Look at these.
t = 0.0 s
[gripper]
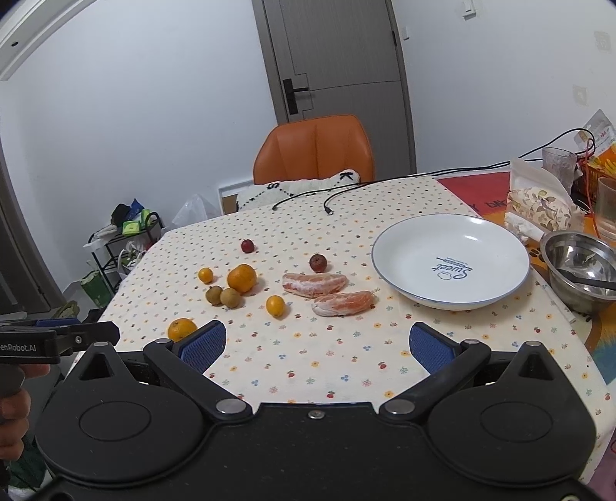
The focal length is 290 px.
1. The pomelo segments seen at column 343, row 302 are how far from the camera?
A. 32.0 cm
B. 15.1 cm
A. 32.0 cm
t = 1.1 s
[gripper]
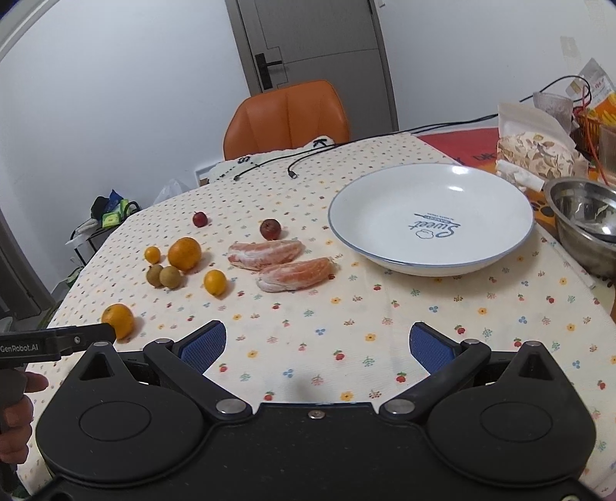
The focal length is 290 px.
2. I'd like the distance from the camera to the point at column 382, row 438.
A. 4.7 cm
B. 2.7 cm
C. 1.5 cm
A. 4.7 cm
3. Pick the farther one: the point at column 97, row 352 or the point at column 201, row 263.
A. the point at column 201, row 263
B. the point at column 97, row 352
A. the point at column 201, row 263
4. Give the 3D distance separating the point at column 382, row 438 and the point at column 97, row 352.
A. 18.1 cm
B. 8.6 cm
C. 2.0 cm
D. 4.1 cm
B. 8.6 cm
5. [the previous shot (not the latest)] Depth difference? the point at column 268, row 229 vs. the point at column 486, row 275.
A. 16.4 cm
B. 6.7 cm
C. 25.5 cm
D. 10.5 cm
C. 25.5 cm
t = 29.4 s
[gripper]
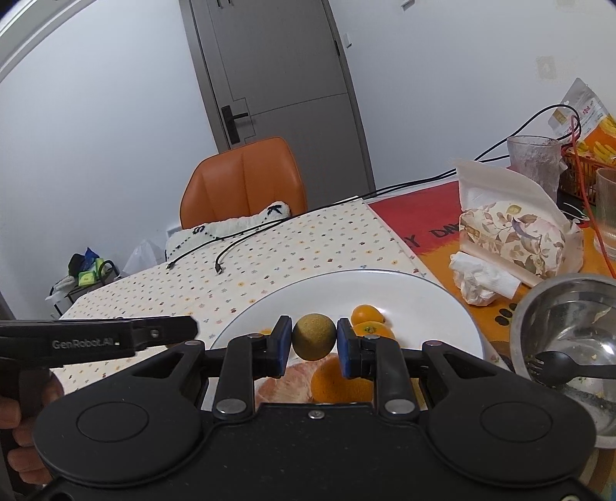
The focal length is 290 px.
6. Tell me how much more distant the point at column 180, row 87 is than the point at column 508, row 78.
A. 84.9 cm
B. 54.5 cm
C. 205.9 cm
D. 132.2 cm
A. 84.9 cm
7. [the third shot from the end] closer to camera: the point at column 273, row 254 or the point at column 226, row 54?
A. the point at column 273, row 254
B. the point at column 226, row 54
A. the point at column 273, row 254
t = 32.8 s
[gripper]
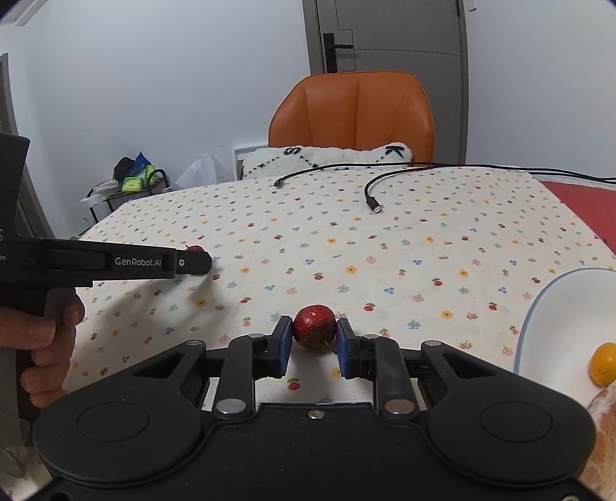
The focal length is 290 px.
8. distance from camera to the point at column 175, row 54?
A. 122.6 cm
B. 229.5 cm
A. 122.6 cm
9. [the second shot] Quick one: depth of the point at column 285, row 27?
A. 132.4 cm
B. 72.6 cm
A. 132.4 cm
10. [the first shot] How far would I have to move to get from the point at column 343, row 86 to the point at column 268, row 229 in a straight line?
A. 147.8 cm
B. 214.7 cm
A. 147.8 cm
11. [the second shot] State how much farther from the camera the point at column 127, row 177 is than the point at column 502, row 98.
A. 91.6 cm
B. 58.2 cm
A. 91.6 cm
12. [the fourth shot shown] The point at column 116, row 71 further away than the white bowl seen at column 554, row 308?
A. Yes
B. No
A. Yes
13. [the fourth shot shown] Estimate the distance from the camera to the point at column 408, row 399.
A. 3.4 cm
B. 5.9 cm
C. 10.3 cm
B. 5.9 cm
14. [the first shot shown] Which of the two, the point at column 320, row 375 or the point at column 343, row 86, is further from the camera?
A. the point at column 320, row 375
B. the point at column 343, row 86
B. the point at column 343, row 86
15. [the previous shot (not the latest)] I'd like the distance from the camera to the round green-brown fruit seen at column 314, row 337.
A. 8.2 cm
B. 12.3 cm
B. 12.3 cm
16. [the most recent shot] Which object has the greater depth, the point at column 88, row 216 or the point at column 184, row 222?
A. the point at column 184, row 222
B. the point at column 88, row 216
B. the point at column 88, row 216
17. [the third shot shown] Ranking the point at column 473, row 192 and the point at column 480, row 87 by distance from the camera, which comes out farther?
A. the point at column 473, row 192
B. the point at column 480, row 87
B. the point at column 480, row 87
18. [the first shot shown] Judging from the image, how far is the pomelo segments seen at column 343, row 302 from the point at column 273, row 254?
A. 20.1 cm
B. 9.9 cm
A. 20.1 cm
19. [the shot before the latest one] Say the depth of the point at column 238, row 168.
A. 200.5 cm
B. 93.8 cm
B. 93.8 cm
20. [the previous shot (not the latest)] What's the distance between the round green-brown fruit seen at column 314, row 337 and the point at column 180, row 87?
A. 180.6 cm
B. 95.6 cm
A. 180.6 cm
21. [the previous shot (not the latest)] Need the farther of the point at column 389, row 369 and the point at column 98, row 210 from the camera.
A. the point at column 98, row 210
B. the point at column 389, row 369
A. the point at column 98, row 210
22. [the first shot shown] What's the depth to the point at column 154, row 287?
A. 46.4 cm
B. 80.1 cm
A. 46.4 cm
